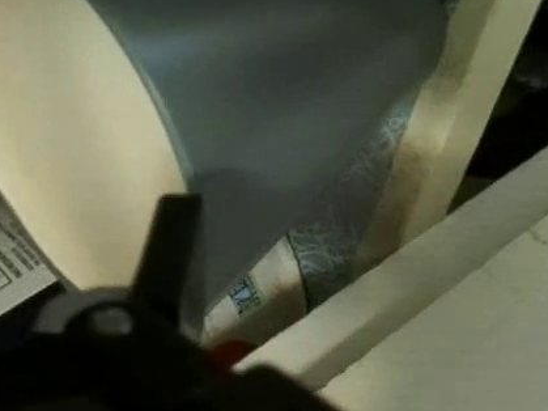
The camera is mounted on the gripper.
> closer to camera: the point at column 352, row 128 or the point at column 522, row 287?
The point at column 352, row 128.
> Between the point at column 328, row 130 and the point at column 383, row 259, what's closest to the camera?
The point at column 328, row 130.
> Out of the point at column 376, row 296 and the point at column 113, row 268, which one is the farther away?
The point at column 376, row 296.
